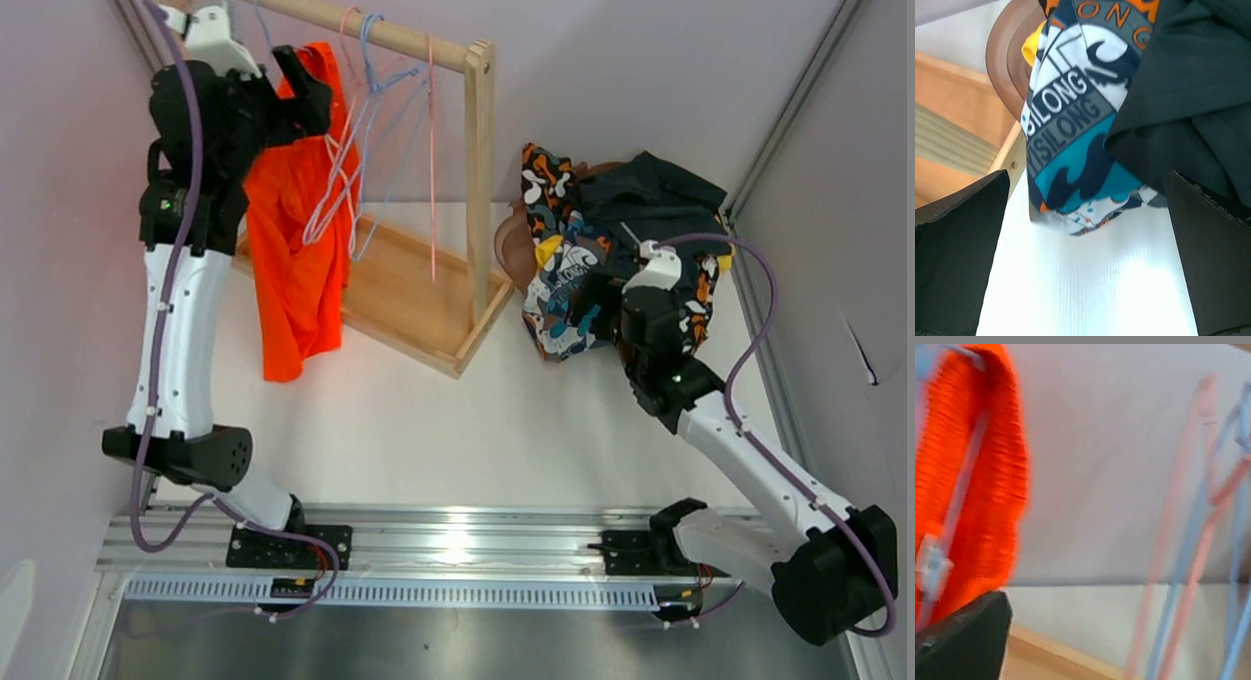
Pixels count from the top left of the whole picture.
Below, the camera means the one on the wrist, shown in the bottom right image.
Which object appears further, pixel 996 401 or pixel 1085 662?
pixel 1085 662

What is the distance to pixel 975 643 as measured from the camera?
0.408 ft

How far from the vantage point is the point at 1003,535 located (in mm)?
359

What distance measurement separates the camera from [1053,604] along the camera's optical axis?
0.72m

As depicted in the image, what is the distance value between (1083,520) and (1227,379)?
250 mm

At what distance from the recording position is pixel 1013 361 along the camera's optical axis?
467mm

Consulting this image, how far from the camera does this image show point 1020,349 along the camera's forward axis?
459 mm

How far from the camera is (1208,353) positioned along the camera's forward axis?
0.47m

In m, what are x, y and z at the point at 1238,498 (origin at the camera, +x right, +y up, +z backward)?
(0.197, 0.018, -0.632)

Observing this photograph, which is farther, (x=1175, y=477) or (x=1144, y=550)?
(x=1144, y=550)

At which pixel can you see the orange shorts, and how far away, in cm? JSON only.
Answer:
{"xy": [944, 525], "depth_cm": 33.7}

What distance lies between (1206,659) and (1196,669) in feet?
0.07

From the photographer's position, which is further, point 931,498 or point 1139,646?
point 1139,646

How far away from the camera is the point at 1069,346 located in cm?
45.9

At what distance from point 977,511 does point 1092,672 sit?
1.059ft

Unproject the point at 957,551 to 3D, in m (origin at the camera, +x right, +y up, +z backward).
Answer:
(-0.087, -0.028, -0.364)

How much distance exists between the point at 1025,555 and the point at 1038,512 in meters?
0.09

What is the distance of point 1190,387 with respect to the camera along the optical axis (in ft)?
1.65
